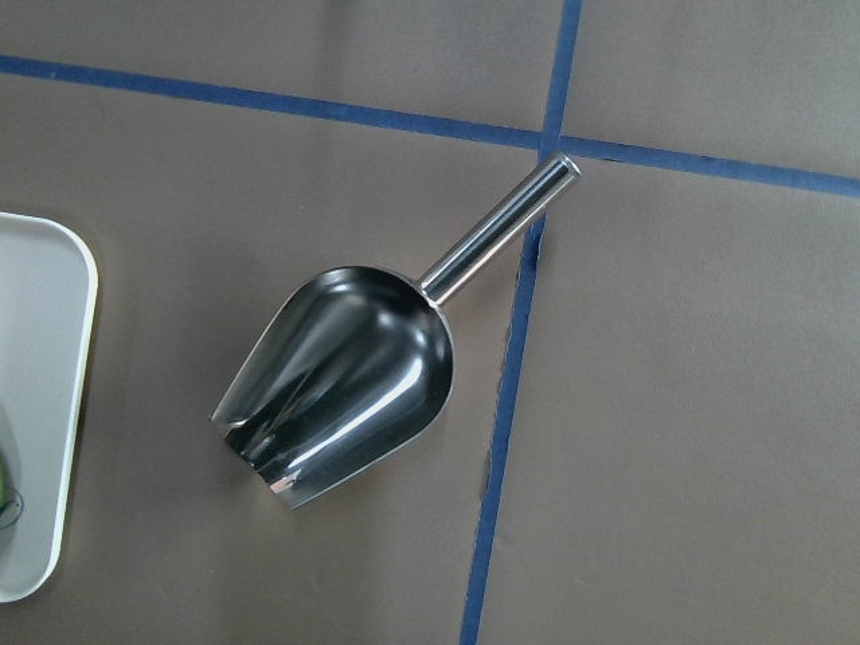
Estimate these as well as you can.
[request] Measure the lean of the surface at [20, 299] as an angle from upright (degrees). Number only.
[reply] 90
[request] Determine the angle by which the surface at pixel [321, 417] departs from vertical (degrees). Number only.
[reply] 82
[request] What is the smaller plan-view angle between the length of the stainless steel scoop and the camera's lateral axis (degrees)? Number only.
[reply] 47
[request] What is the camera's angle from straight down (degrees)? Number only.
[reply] 3
